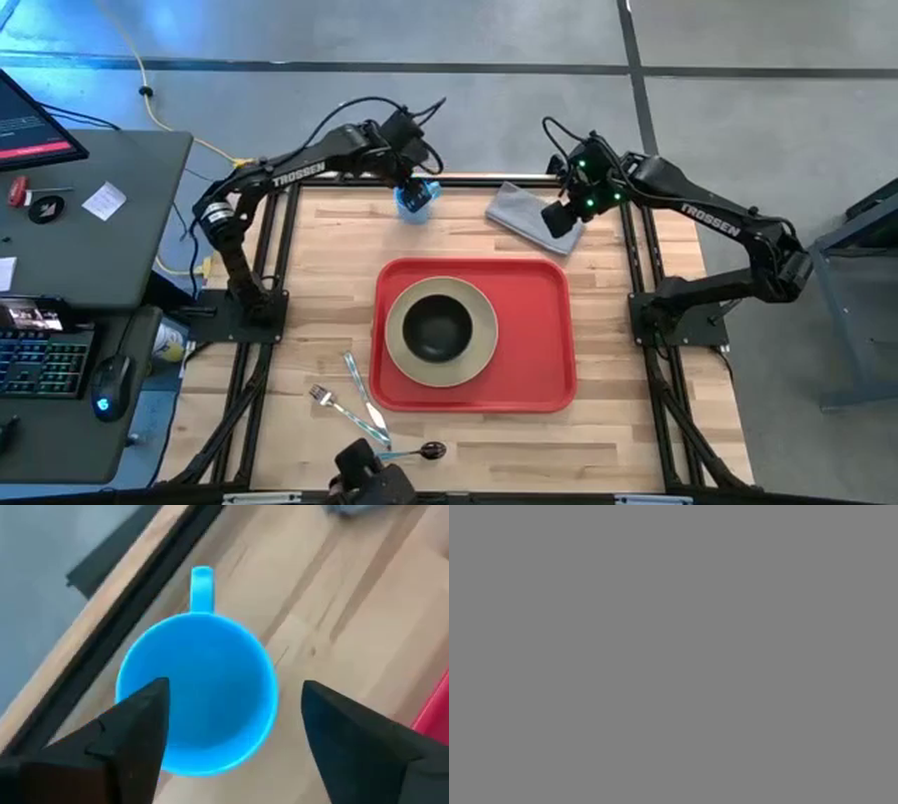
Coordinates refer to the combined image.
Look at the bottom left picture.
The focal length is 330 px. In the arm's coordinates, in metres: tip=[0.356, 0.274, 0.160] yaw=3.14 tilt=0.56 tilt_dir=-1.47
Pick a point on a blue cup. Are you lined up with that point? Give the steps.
Blue cup: pixel (200, 693)
Spot straight below the gripper: (238, 702)
Error right in the picture ≈ -0.024 m
Error up in the picture ≈ 0.006 m
Picture right, in the arm's axes = (cos(yaw), sin(yaw)) = (cos(3.14), sin(3.14)) = (-1.000, 0.002)
Picture up, in the arm's axes = (-sin(yaw), cos(yaw)) = (-0.002, -1.000)
Move = error right × picture right + error up × picture up = -0.024 × (-1.000, 0.002) + 0.006 × (-0.002, -1.000) = (0.024, -0.006) m
Goal = tip + move = (0.356, 0.274) + (0.024, -0.006) = (0.380, 0.268) m
Distance to move = √(0.024² + (-0.006)²) = 0.025 m
Lined up (within 0.02 m)? 0.025 ≥ 0.02, so no
